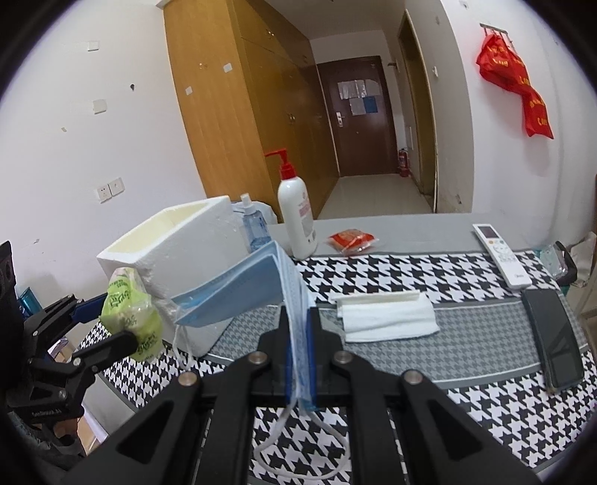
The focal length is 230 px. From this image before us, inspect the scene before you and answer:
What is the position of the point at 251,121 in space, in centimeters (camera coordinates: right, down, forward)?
(-29.9, -84.2, 125.1)

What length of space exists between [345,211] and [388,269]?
220.4 cm

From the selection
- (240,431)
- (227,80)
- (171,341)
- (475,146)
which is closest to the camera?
(240,431)

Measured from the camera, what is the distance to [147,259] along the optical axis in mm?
196

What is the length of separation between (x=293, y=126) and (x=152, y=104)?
1.238 meters

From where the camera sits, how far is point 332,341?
92 millimetres

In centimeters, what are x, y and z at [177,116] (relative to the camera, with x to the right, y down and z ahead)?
(-89.3, -100.5, 127.7)

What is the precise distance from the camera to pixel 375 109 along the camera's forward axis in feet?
9.630

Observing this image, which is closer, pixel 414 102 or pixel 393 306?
pixel 393 306

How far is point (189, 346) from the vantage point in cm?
25.2

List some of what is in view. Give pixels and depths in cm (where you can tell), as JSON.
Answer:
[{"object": "folded white towel", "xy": [388, 318], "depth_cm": 25.3}, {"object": "foam box", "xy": [176, 245], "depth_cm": 22.9}, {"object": "small spray bottle", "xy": [254, 228], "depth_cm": 45.6}, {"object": "red packet", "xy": [352, 239], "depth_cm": 39.9}, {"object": "pump bottle", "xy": [296, 220], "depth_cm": 38.4}, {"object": "phone", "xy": [556, 335]}]

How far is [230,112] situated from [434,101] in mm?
1556

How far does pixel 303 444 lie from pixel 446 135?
72.08 inches

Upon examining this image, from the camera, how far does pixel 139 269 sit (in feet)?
0.620

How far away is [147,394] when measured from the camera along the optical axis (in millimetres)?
217

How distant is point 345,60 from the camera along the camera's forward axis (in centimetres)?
258.3

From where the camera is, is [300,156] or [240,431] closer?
[240,431]

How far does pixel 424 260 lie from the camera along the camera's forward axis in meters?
0.339
